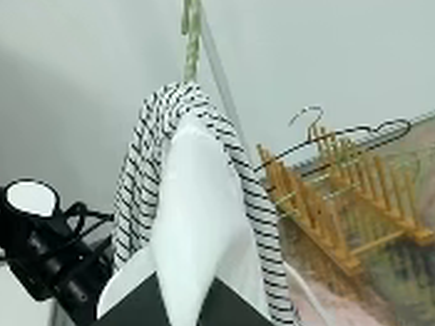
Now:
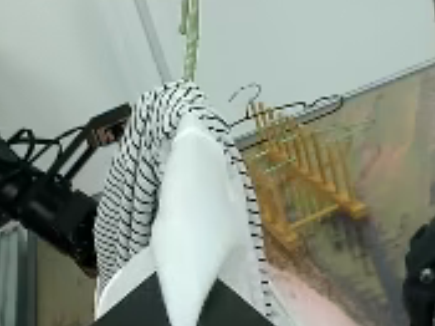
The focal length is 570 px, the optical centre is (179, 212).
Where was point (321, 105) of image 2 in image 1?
[388, 130]
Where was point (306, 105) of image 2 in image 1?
[371, 130]
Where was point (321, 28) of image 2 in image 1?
[387, 52]
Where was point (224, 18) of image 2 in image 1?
[287, 44]
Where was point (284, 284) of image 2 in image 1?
[342, 312]
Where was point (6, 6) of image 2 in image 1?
[75, 36]
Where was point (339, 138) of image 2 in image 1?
[405, 163]
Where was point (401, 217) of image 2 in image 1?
out of view
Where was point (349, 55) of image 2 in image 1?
[417, 80]
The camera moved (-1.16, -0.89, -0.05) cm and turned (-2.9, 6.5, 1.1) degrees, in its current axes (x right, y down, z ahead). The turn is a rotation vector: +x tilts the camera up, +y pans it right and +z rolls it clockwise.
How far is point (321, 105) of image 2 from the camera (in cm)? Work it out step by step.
Match in image 1: (388, 130)
Lens distortion: small
Corrected for the turn = (388, 130) rotated by (2.9, -6.5, -1.1) degrees = (317, 100)
Disparity in y = 100 - 105 = -5 px, too small to triangulate
Depth: about 121.9 cm
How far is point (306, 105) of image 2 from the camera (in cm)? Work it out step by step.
Match in image 1: (371, 130)
Lens distortion: small
Corrected for the turn = (371, 130) rotated by (2.9, -6.5, -1.1) degrees = (301, 100)
Disparity in x = 301 - 306 = -5 px, too small to triangulate
Depth: about 121.5 cm
